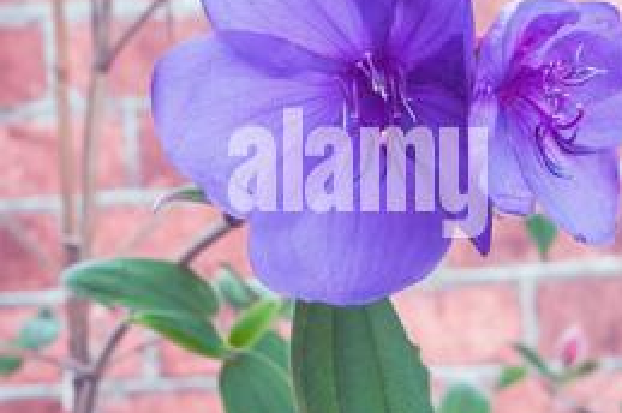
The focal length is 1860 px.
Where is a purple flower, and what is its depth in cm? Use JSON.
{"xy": [325, 68], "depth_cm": 44.5}
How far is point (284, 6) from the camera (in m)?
0.426
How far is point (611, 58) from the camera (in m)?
0.450
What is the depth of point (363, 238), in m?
0.432
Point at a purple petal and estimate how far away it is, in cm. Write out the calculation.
Pixel: (344, 253)
Edges: (250, 255), (445, 250)
Apparent size = √((445 - 250)² + (255 - 250)²) = 195 px
Actual size ≈ 4.5 cm
Depth = focal length × actual size / apparent size = 1860 × 4.5 / 195 = 42.9 cm
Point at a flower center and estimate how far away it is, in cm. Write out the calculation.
Pixel: (375, 94)
Edges: (366, 54), (383, 128)
Apparent size = √((383 - 366)² + (128 - 54)²) = 76 px
Actual size ≈ 1.8 cm
Depth = focal length × actual size / apparent size = 1860 × 1.8 / 76 = 44.1 cm
